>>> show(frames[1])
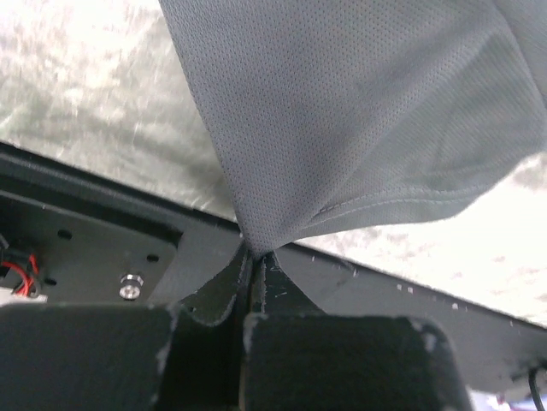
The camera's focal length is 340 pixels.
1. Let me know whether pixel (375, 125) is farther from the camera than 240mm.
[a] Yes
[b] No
b
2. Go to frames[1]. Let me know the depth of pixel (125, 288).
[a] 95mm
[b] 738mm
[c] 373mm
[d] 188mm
d
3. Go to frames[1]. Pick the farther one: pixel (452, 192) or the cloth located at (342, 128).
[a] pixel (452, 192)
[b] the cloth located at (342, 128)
a
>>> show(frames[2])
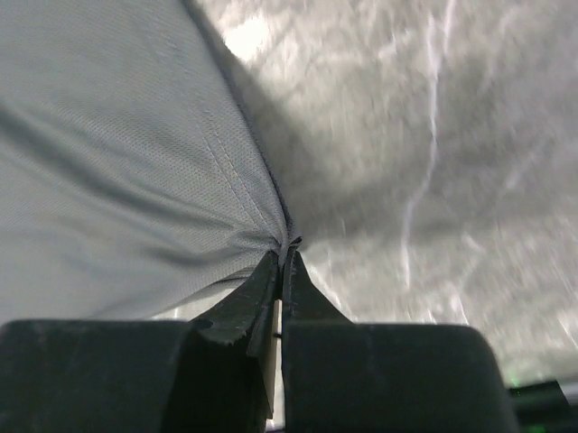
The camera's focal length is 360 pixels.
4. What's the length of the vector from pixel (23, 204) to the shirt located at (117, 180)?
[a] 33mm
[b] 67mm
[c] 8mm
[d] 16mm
b
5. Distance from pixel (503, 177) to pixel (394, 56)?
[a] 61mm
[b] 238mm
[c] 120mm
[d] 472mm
a
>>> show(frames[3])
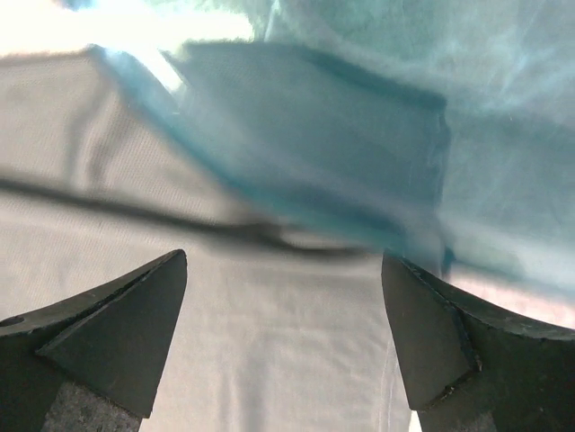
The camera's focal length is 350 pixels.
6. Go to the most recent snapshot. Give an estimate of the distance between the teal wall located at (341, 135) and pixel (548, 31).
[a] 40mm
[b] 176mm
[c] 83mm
c
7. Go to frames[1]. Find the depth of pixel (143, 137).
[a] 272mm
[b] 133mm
b
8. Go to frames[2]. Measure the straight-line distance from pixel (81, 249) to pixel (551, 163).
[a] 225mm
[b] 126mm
a
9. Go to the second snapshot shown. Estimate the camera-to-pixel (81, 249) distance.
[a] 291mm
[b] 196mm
b
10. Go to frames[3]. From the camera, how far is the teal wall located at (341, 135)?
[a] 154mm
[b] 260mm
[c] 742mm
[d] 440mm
a
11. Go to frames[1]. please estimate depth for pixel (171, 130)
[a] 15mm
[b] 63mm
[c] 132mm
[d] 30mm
c
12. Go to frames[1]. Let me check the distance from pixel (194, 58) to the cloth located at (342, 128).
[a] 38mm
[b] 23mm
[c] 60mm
c
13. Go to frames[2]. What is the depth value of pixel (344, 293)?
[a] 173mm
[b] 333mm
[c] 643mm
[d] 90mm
a
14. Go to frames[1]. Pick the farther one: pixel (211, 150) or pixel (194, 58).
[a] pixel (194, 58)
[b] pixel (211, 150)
b
